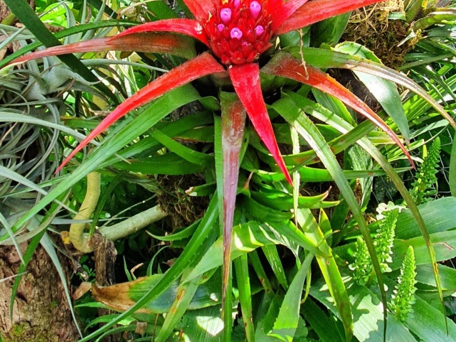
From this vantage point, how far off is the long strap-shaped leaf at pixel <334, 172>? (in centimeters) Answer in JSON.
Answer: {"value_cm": 44}
